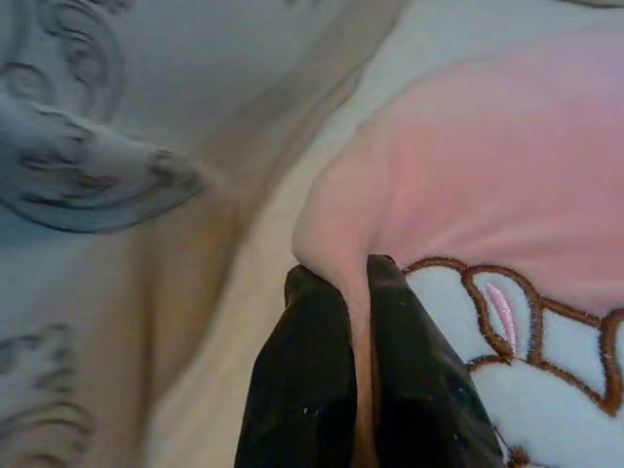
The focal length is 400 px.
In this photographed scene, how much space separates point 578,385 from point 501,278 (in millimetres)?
30

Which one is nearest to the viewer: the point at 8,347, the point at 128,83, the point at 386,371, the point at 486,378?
the point at 386,371

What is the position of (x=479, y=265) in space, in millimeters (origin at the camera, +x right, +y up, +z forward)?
(44, -8, 108)

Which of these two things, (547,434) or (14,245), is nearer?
(547,434)

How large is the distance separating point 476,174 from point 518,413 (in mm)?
67

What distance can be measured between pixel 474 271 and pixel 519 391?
1.25 inches

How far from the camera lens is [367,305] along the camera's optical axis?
75mm

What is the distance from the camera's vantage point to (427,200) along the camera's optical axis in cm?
11.4

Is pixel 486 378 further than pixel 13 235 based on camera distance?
No

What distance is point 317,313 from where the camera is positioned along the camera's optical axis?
0.071 metres

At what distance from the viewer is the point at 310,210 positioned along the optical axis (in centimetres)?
9.6

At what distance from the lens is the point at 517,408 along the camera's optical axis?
0.085 m

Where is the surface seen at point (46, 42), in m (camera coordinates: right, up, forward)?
(-0.109, 0.079, 0.160)

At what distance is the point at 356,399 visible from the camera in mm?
63

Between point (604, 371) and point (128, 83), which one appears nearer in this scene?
point (604, 371)

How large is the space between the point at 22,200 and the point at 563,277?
7.40 inches

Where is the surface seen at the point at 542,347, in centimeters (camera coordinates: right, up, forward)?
(5.4, -2.7, 9.5)

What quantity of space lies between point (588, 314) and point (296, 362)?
0.080 metres

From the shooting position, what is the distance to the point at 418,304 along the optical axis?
0.075 metres

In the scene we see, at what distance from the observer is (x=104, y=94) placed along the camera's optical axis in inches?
7.41

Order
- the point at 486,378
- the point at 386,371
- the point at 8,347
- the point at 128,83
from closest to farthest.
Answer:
the point at 386,371 < the point at 486,378 < the point at 8,347 < the point at 128,83

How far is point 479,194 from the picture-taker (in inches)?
4.60
